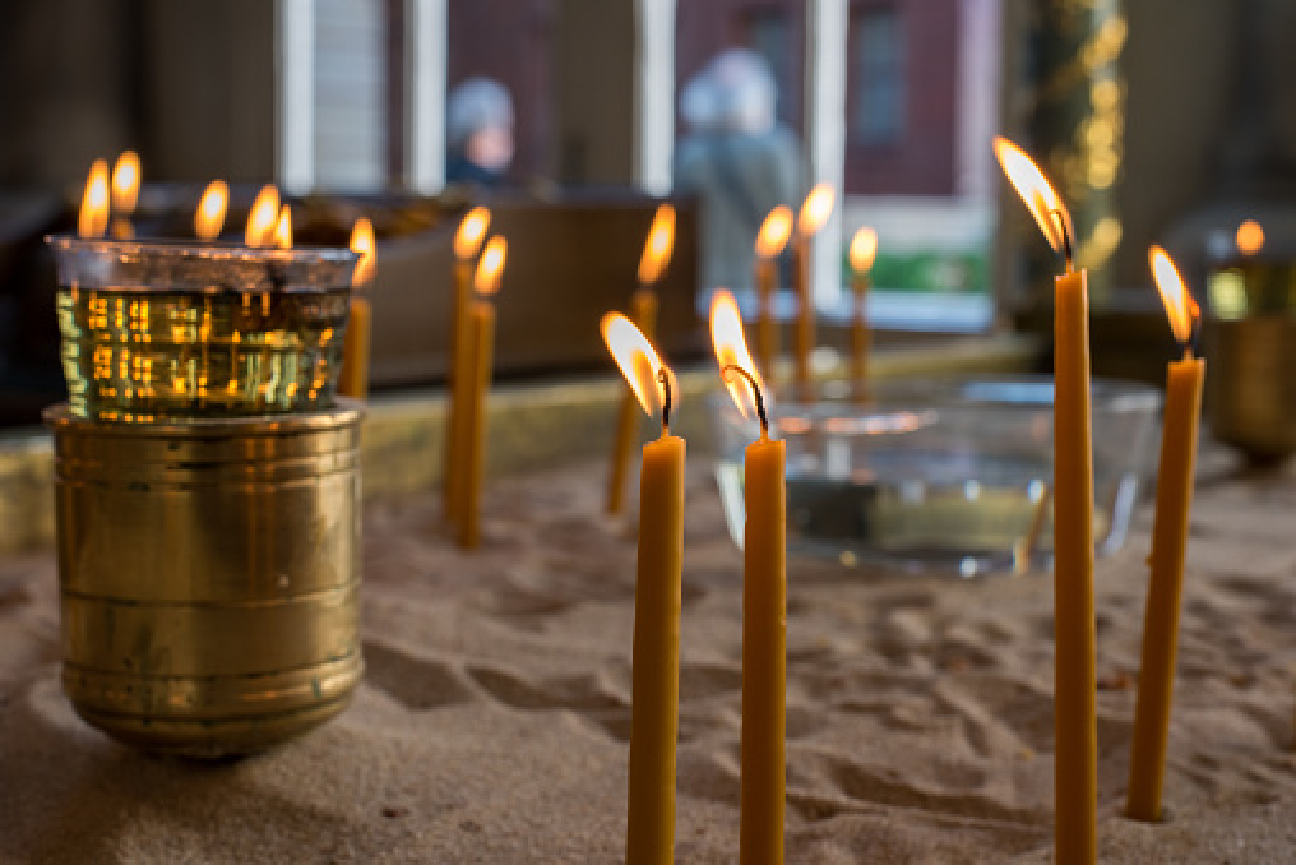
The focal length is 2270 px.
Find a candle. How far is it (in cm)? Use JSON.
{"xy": [1167, 549], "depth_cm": 55.5}
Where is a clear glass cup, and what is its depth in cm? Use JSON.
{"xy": [940, 468], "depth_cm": 89.7}
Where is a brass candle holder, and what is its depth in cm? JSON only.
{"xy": [205, 493], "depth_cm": 55.2}
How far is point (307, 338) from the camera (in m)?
0.557
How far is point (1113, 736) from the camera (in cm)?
65.0
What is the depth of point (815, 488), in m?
0.866
